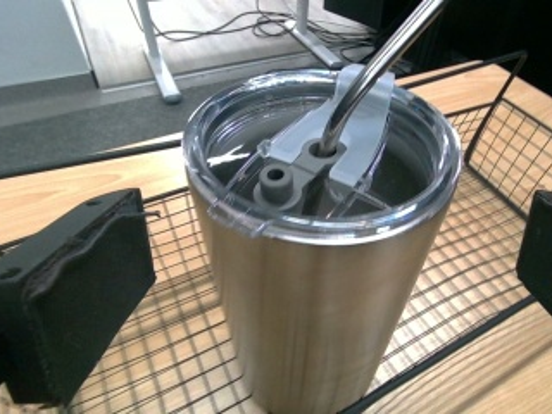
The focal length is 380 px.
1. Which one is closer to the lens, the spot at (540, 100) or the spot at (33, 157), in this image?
spot at (540, 100)
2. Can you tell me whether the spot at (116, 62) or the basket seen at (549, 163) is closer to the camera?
basket seen at (549, 163)
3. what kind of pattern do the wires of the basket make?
they cross each other to make a grid.
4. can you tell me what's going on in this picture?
a metal cup with a clear lid and a metal straw sits in a black wire basket on a wooden surface, with dark gripper fingers at either side.
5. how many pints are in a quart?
2 pints
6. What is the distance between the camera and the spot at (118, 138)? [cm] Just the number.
131.1
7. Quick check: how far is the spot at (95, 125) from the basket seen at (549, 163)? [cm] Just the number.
137.6
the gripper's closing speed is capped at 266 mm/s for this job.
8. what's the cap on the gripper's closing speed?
the closing speed is capped at 266 mm/s.
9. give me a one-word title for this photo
tumbler
